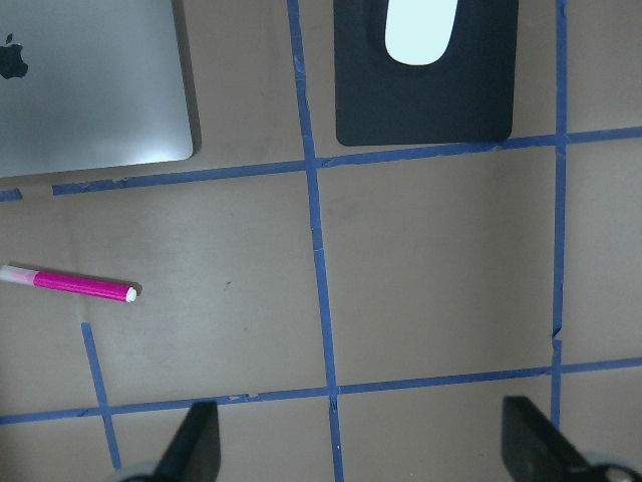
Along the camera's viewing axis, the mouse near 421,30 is 0.414 meters out.
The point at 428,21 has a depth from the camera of 0.412 meters.
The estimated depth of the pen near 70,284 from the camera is 0.460 meters.
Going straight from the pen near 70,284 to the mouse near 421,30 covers 0.414 meters.
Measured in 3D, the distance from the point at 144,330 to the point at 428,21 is 0.409 meters.
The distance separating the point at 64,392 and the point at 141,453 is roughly 0.108 meters.
